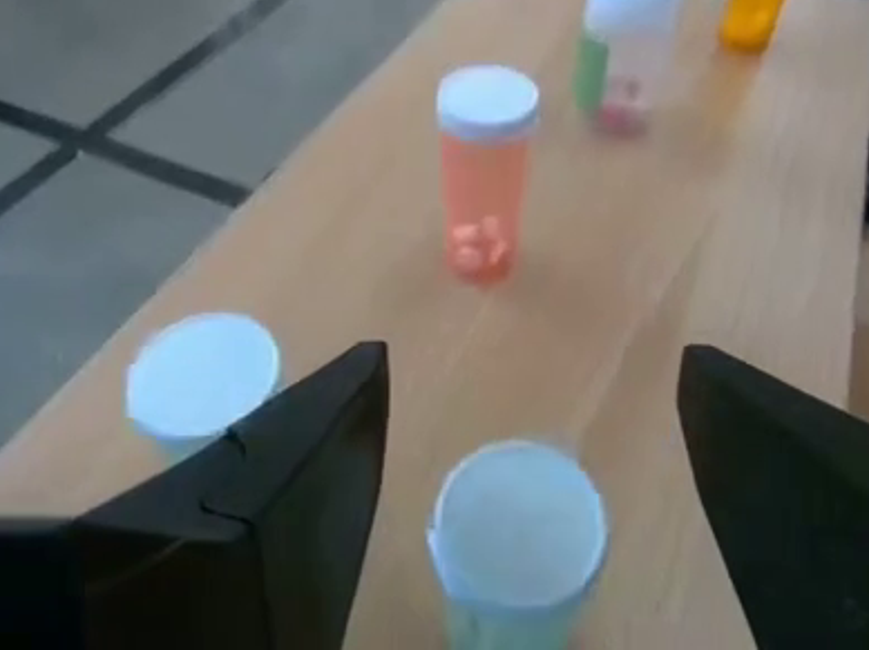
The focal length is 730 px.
If the rule is 'grab the pink bottle at <483, 170> unless it is closer to the camera than the pale teal bottle at <519, 530>', should the pink bottle at <483, 170> be grabbed? Answer in JSON.
=> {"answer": "yes"}
A rangefinder aimed at the pink bottle at <483, 170> accidentally measured the pale teal bottle at <519, 530> instead. Is the resulting reading for the pink bottle at <483, 170> too low or too high? Answer in JSON.
=> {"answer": "too low"}
